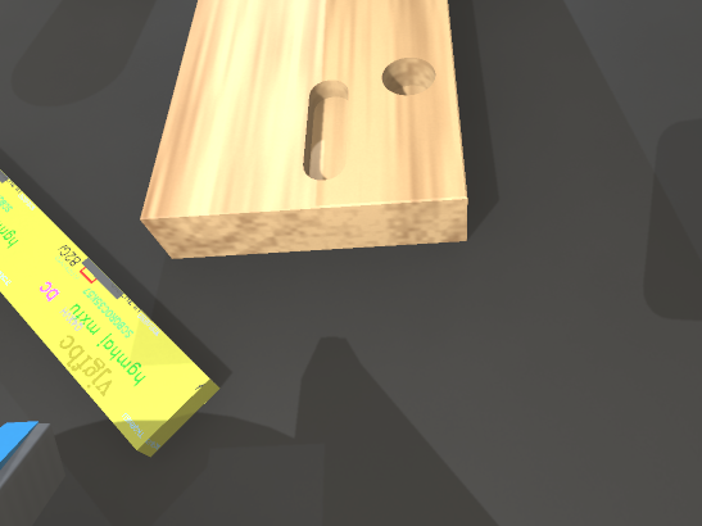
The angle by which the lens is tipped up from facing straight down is 31 degrees.
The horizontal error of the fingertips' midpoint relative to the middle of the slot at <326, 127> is 0.101 metres.
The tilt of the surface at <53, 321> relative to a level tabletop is 0 degrees.
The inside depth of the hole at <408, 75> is 0.012 metres.
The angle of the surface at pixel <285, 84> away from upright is 90 degrees.
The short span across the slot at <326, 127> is 0.012 metres.
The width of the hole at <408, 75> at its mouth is 0.017 metres.
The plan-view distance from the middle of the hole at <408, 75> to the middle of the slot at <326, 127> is 0.031 metres.
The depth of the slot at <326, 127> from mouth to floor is 0.007 metres.
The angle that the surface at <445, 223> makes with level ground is 90 degrees.
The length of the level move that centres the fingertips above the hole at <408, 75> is 0.118 metres.
